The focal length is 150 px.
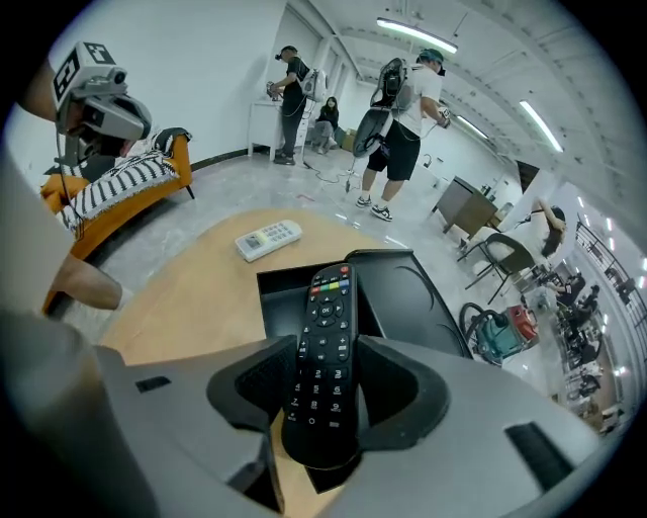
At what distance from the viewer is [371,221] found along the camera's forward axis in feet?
4.645

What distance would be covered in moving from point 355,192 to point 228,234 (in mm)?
1805

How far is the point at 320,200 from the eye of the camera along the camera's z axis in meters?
1.424

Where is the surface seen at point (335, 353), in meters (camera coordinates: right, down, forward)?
(0.007, 0.067, 0.100)

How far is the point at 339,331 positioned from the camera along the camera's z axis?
0.107 metres

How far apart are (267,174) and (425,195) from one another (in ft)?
11.006

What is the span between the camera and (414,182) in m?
2.742

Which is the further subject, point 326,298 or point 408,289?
point 408,289

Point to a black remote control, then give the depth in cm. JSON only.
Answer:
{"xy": [325, 354], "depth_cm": 10.1}

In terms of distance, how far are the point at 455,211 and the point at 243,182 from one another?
8.647ft

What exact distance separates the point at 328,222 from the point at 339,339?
0.328 meters

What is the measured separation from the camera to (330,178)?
190.7 centimetres

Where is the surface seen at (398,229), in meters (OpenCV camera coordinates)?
(0.755, -0.329, 1.479)

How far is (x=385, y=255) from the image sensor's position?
23.7 cm

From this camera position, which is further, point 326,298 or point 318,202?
point 318,202

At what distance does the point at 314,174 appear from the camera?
1.879 m

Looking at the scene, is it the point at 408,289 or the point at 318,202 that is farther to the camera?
the point at 318,202

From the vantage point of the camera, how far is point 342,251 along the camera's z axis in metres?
0.331
